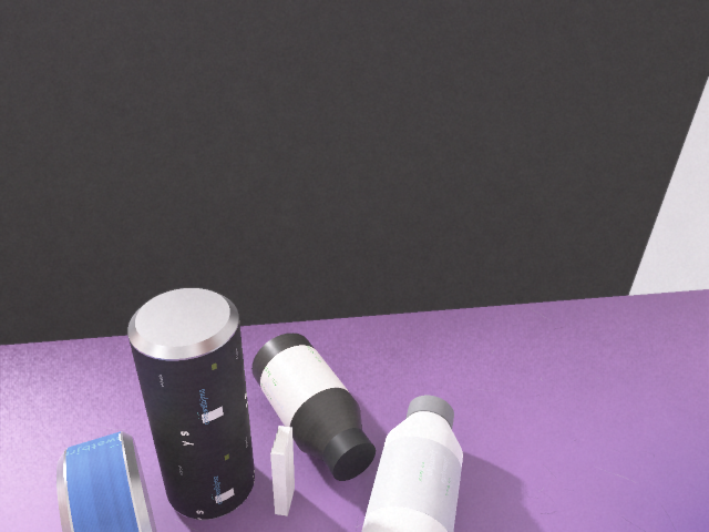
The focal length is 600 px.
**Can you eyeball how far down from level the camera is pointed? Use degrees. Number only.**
35

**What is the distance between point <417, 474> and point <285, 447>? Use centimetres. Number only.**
7.3

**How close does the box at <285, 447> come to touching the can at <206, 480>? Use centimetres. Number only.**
1.7

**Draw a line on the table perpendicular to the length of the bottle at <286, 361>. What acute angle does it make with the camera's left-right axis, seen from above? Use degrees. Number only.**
32

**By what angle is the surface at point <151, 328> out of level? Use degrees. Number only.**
0

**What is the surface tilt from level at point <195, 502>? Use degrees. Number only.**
90

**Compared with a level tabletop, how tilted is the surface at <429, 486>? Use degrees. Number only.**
18

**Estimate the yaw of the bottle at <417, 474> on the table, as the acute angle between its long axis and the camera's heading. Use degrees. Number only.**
13

